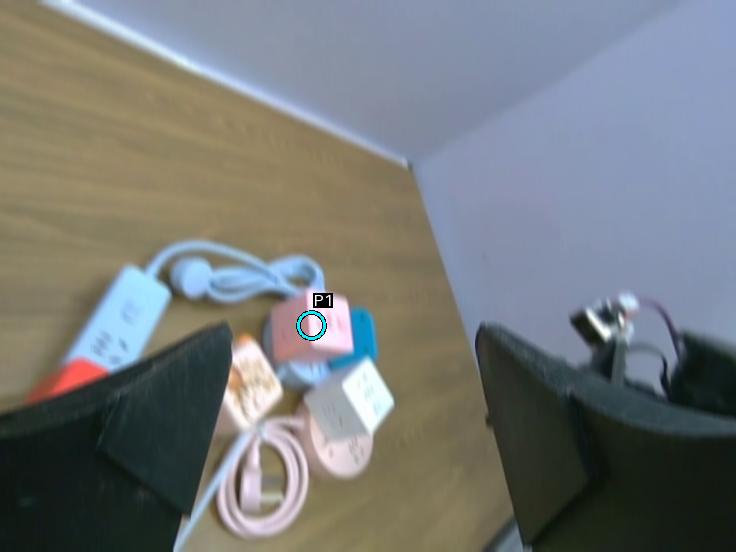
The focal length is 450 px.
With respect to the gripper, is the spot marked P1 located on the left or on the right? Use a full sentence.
To reach the spot marked P1, the hand has to go left.

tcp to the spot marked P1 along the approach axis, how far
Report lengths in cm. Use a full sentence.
Depth-wise, along the approach, the spot marked P1 lies in front of the fingers by 16.1 centimeters.

